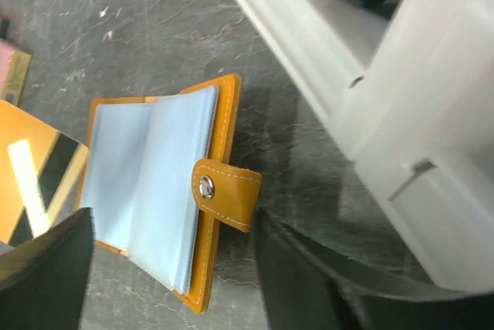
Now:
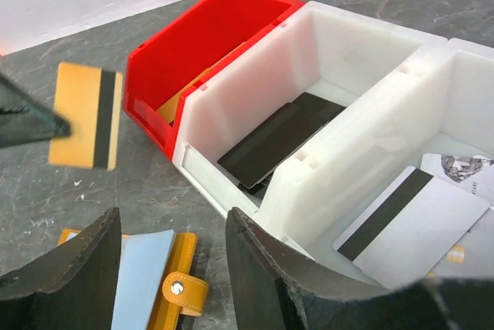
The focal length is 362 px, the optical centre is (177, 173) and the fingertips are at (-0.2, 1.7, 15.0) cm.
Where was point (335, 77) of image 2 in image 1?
out of view
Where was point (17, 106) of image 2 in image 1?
out of view
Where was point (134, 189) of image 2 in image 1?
[170, 16]
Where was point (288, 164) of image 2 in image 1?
out of view
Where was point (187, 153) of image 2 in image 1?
out of view
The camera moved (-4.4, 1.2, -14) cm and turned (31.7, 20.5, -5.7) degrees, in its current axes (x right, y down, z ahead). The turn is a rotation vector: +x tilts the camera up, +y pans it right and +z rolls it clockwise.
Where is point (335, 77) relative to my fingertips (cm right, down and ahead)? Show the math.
Match in image 1: out of view, so can't triangulate
Depth by eye: about 33.5 cm
Right of the camera: about 14.8 cm
Down from the camera: about -8.9 cm
From the fingertips = (right, down, depth) - fingertips = (14.8, -8.9, 33.5) - (-0.2, 1.7, 15.0) = (15.0, -10.6, 18.5) cm
Between the fingers? no
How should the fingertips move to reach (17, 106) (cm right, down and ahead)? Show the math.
Match in image 1: out of view, so can't triangulate
Depth by eye: about 27.6 cm
Right of the camera = (x - centre x) * depth / focal length = (17 - 177) * 27.6 / 362 = -12.2 cm
Down from the camera = (y - centre y) * depth / focal length = (106 - 173) * 27.6 / 362 = -5.1 cm
From the fingertips = (right, down, depth) - fingertips = (-12.2, -5.1, 27.6) - (-0.2, 1.7, 15.0) = (-12.0, -6.8, 12.6) cm
Between the fingers? no
